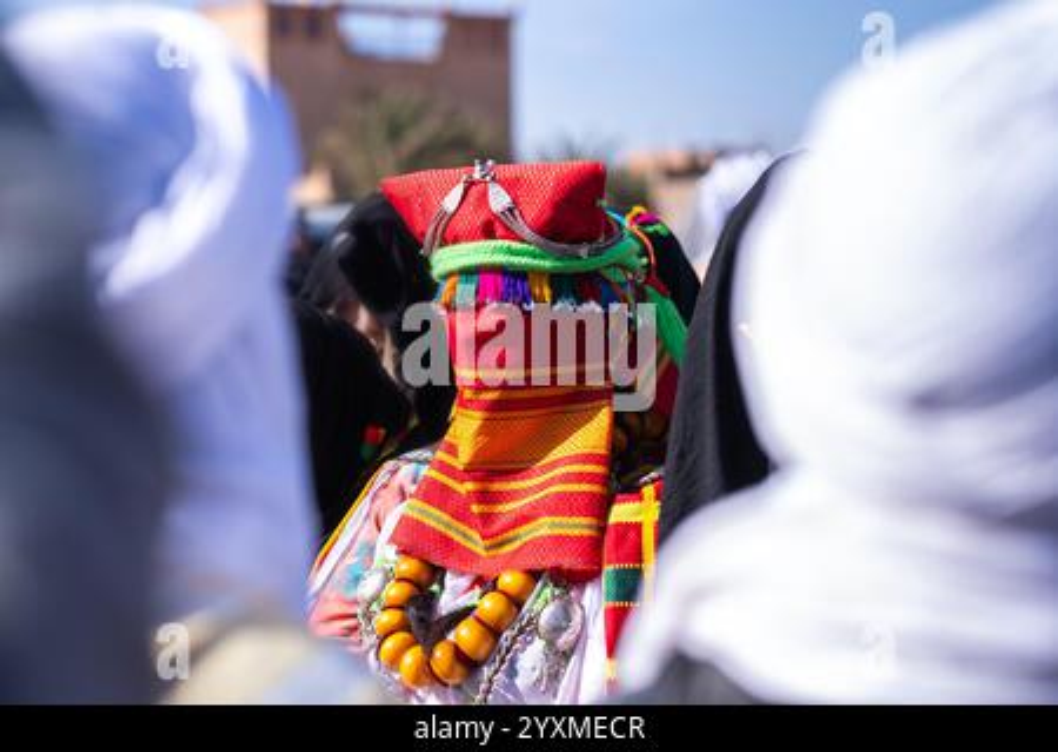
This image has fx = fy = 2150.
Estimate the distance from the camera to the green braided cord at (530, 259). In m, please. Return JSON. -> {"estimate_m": 2.29}
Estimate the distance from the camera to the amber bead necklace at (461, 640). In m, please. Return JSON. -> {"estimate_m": 2.27}
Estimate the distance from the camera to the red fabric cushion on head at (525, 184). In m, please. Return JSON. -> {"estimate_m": 2.32}
